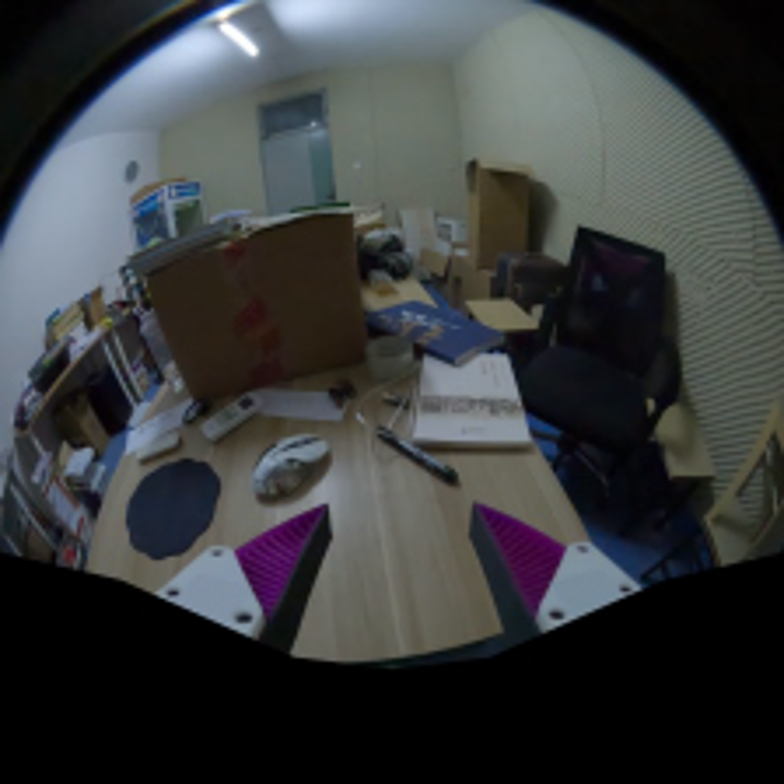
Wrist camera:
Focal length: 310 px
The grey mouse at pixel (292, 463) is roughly 6.4 cm across.
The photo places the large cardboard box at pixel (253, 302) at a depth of 50.2 cm.
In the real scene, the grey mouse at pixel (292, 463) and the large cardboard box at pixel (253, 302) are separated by 30.5 cm, point to point.
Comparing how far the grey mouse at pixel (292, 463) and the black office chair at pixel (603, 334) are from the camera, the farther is the black office chair.
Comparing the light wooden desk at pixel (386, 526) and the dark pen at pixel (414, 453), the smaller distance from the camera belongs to the light wooden desk.
